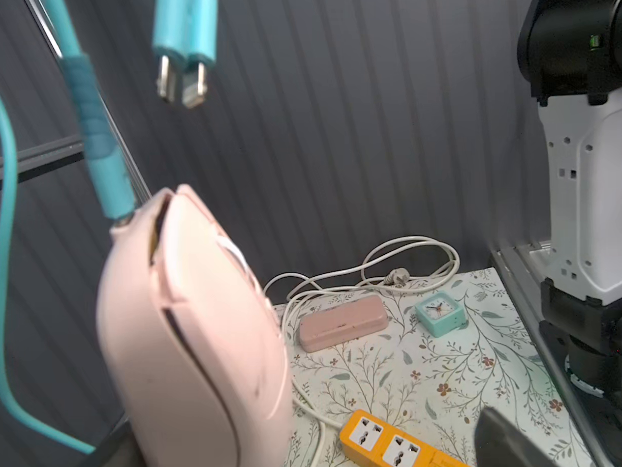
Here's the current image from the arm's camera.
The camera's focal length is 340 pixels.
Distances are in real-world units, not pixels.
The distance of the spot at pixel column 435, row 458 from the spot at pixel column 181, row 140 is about 68.8cm.
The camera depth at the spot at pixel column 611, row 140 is 27.6cm.
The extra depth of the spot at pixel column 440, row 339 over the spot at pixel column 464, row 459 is 15.9cm.
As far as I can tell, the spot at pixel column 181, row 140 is 73.1cm from the camera.
